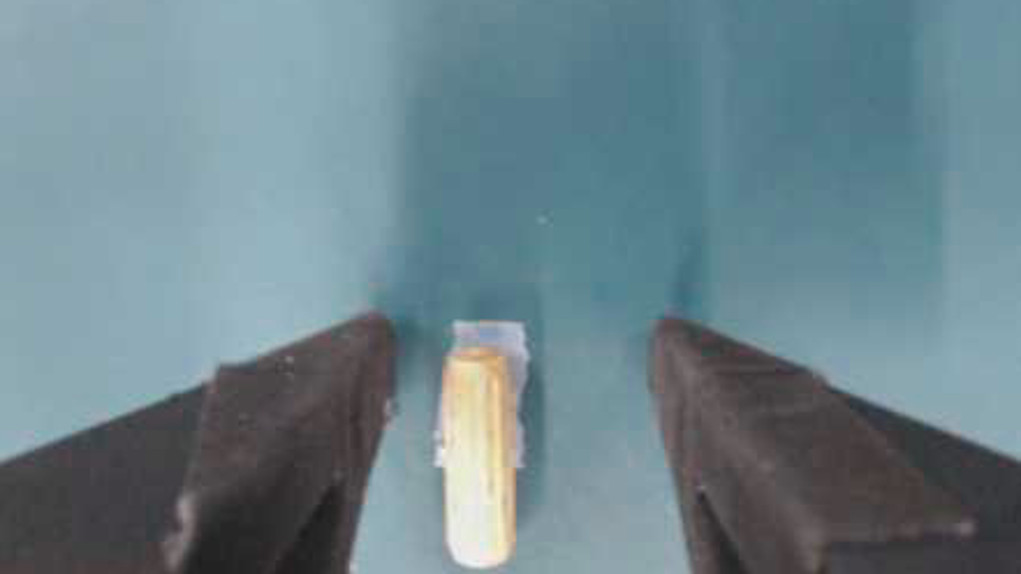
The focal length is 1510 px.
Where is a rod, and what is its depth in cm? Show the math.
Location: (480, 457)
Endpoints: (479, 348), (479, 568)
Size in the image = 568 - 348 = 220 px
Real size: about 2.6 cm
Depth = focal length * real size / size in the image = 1510 * 2.6 / 220 = 17.8 cm
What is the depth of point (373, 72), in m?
0.173
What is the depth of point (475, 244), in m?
0.177
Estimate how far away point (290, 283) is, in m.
0.178
